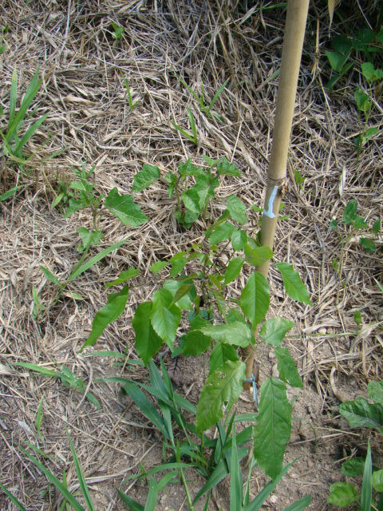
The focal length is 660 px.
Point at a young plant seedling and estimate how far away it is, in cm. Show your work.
Position in the image: (202, 98)
Edge pixels: (175, 75), (222, 117)
Apparent size = √((222 - 175)² + (117 - 75)²) = 63 px
True size ≈ 10.2 cm
Distance = focal length · true size / apparent size = 660 · 10.2 / 63 = 106.9 cm
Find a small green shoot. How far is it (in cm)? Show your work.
Position in the image: (129, 97)
Edge pixels: (124, 78), (133, 109)
Apparent size = √((133 - 124)² + (109 - 78)²) = 32 px
True size ≈ 5.3 cm
Distance = focal length · true size / apparent size = 660 · 5.3 / 32 = 109.3 cm
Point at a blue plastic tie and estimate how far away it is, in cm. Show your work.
Position in the image: (254, 387)
Edge pixels: (251, 374), (257, 407)
Apparent size = √((257 - 251)² + (407 - 374)²) = 34 px
True size ≈ 4.5 cm
Distance = focal length · true size / apparent size = 660 · 4.5 / 34 = 87.4 cm
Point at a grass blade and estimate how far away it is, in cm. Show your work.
Position in the image: (81, 478)
Edge pixels: (68, 433), (91, 510)
Apparent size = √((91 - 68)² + (510 - 433)²) = 80 px
True size ≈ 9.3 cm
Distance = focal length · true size / apparent size = 660 · 9.3 / 80 = 76.7 cm
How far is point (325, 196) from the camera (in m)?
1.069
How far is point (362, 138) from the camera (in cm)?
107.6
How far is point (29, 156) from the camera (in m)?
1.014
